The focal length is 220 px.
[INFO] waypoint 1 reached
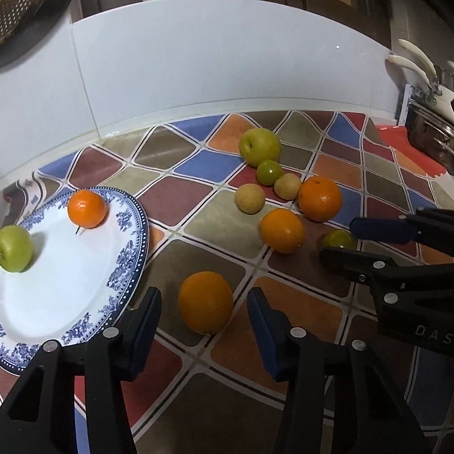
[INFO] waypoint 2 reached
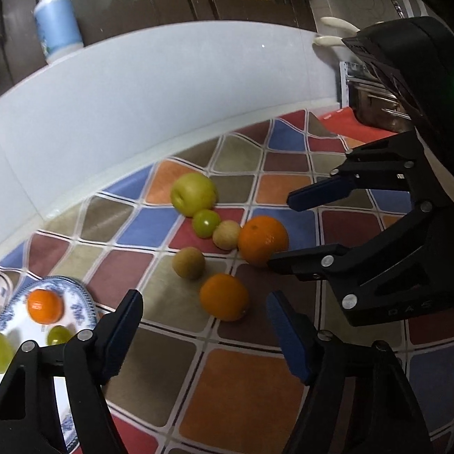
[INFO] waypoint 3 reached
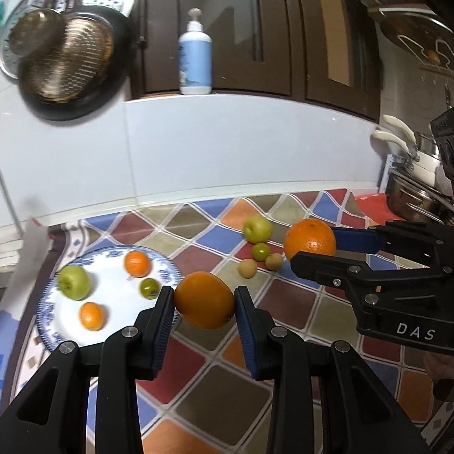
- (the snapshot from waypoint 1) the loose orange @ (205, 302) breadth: 3 cm
